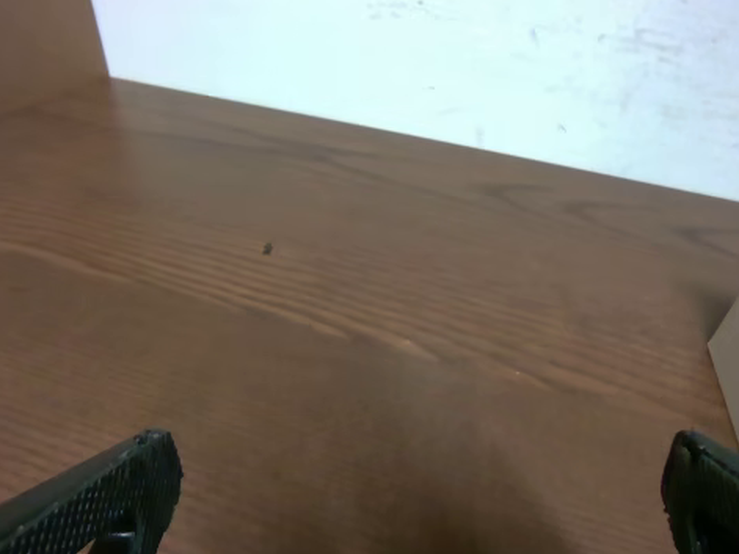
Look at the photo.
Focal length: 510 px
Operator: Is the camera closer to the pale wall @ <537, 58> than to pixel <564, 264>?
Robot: No
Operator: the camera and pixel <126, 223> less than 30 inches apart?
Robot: Yes
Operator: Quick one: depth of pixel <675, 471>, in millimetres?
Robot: 91
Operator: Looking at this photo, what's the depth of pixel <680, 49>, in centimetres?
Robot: 47
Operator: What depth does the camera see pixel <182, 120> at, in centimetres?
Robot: 60
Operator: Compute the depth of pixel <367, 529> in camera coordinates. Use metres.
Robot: 0.24
